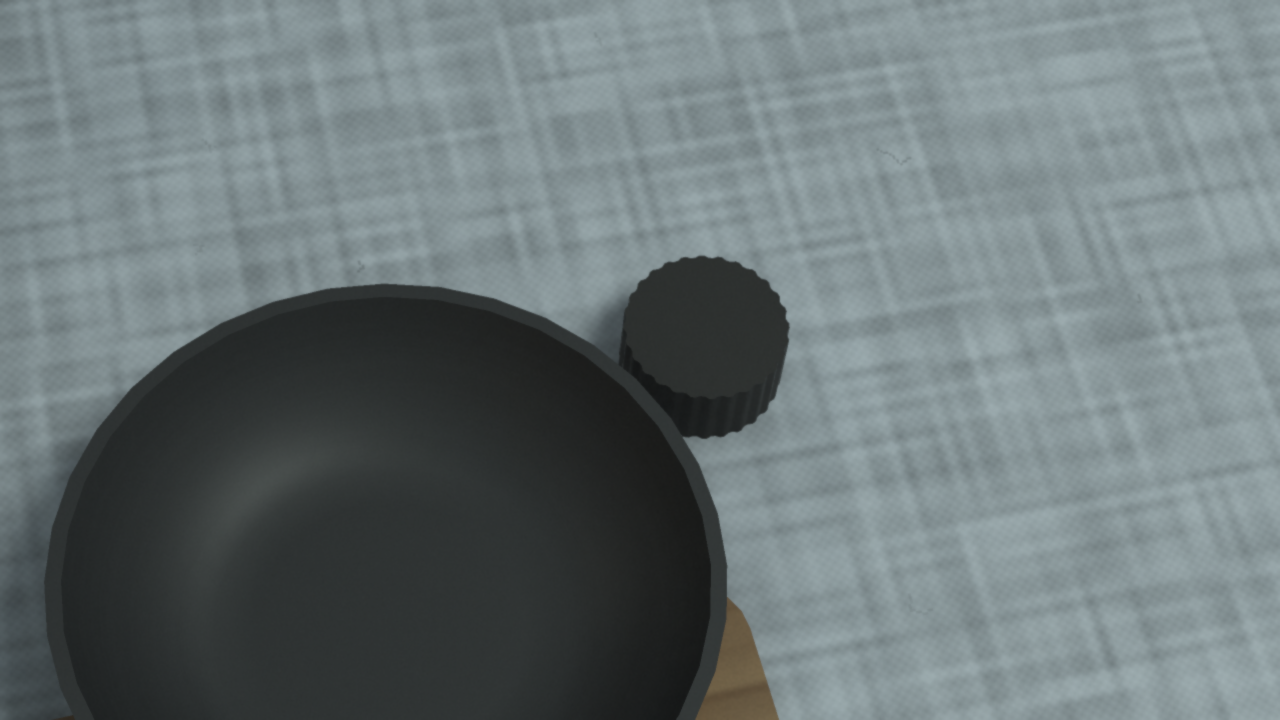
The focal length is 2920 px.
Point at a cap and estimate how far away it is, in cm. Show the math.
Pixel: (706, 343)
Opposite edges: (649, 274), (767, 405)
Size in pixels = √((767 - 649)² + (405 - 274)²) = 176 px
True size ≈ 3.5 cm
Depth = focal length · true size / size in pixels = 2920 · 3.5 / 176 = 58.1 cm
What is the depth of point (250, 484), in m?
0.562
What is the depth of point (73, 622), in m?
0.526
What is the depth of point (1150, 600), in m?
0.573
